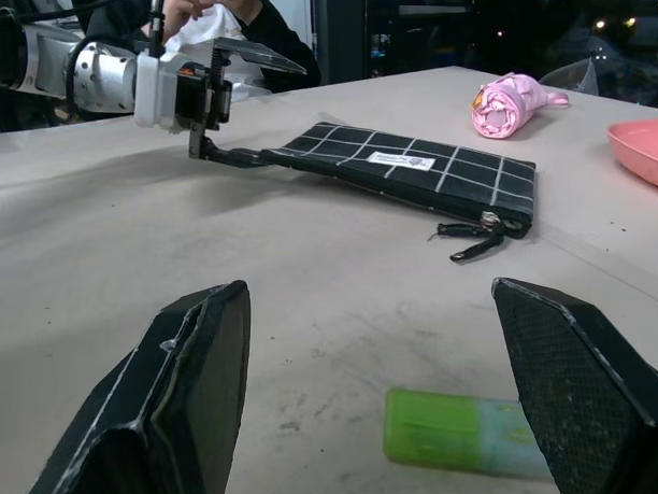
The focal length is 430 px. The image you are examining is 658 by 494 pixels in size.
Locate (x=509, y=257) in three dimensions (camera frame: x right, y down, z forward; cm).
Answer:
(12.1, 0.7, 28.4)

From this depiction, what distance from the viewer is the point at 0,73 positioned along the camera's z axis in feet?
1.068

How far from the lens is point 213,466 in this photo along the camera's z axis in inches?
2.71

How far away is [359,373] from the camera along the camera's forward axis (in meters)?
0.205

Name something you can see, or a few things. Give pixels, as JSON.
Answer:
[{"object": "person", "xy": [288, 48]}]

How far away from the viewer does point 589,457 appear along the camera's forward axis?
66mm

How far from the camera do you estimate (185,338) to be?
68 millimetres

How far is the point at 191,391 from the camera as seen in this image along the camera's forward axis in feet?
0.201

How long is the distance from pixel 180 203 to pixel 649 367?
34.8 centimetres

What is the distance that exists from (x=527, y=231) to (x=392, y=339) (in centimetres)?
14.4

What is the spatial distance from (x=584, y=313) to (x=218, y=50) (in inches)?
12.86

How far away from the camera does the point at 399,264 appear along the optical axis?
280mm

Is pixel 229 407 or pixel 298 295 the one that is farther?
pixel 298 295

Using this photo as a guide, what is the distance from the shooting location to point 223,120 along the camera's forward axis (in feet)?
1.132

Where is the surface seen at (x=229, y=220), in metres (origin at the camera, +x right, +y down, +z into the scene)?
(-0.078, -0.021, 0.331)

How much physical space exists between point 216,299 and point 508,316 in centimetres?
6.4

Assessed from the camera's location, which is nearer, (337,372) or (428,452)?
(428,452)
